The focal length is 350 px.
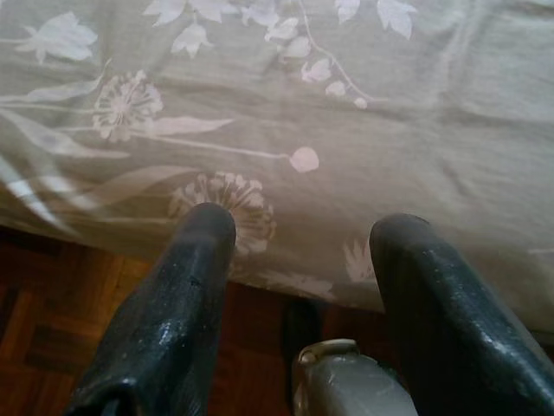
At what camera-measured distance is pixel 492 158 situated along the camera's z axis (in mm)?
271

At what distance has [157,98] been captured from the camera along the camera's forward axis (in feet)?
0.91

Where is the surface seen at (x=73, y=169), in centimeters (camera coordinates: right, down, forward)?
(-16.3, -3.1, 27.7)

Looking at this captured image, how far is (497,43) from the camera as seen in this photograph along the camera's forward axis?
289 mm

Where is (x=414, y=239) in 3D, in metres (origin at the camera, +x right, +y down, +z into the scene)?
(0.032, 0.007, 0.081)

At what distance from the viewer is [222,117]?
0.28 meters

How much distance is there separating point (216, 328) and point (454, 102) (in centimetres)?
27.8

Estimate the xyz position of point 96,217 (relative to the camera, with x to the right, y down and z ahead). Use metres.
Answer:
(-0.150, 0.007, 0.289)

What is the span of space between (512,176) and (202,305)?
28.8 centimetres

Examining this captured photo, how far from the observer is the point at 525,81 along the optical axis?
11.15 inches

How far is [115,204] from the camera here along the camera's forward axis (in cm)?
28.3

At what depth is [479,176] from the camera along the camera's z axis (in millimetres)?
269

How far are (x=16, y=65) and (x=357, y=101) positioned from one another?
272 millimetres

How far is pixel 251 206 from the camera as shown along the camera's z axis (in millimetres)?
272

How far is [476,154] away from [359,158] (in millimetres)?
93

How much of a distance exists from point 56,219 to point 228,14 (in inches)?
8.78

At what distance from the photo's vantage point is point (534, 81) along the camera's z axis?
0.28 metres

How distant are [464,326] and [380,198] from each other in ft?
0.70
